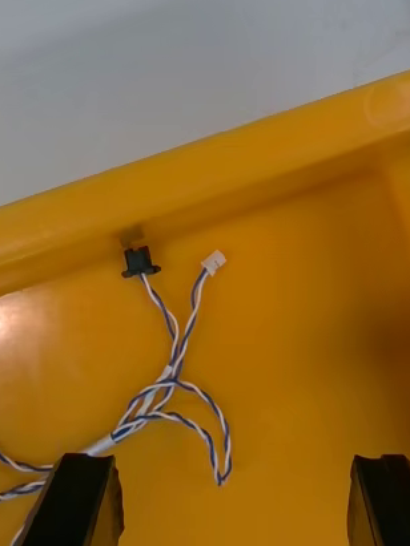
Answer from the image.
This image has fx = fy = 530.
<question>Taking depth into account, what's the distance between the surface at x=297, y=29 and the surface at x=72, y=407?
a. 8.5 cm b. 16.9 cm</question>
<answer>b.</answer>
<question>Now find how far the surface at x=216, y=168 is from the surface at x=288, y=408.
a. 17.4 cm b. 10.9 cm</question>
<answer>b.</answer>
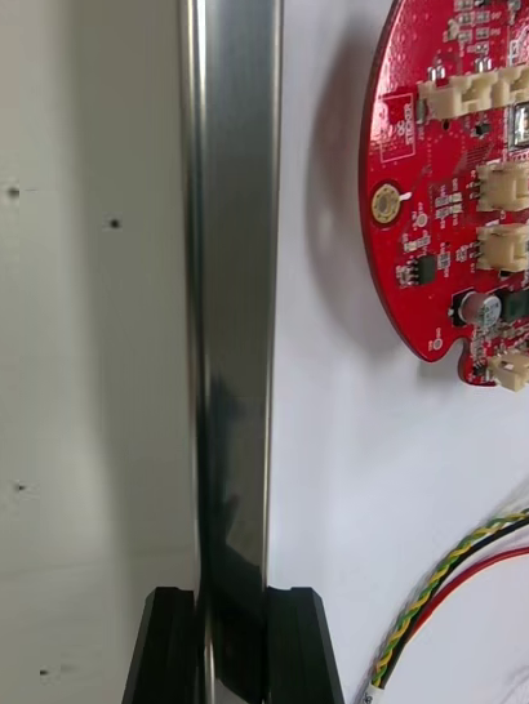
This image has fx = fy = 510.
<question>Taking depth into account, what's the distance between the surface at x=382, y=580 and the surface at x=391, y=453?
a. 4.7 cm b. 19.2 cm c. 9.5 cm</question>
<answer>a.</answer>
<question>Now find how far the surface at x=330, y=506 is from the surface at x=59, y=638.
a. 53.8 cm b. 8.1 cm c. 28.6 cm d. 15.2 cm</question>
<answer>b.</answer>
